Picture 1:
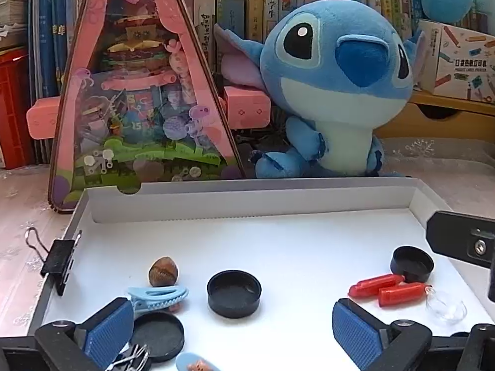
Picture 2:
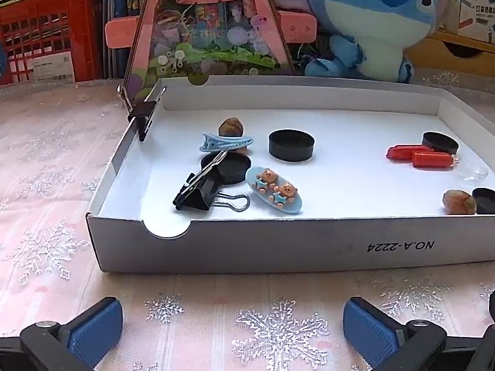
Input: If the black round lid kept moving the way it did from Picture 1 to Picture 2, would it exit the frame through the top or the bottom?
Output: the top
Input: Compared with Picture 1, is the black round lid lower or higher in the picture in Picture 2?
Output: higher
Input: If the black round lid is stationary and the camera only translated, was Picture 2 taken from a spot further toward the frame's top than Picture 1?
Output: no
